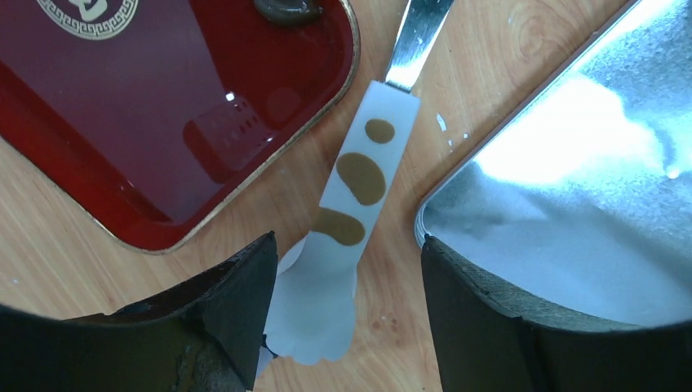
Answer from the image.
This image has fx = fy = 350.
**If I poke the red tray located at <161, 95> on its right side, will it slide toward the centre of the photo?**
No.

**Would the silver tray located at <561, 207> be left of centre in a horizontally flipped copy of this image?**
Yes.

